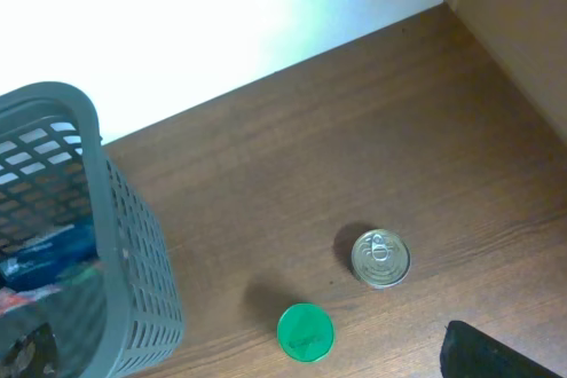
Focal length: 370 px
To reach the green-lidded jar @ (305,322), which way would the basket @ (5,172) need to slide across the image, right or left?

right

To get the basket @ (5,172) to the green-lidded jar, which way does it have to go in the frame: down or up?

down

Hey, quick question: would the green-lidded jar be too wide for the gripper if the fingers open to 2 inches?

yes

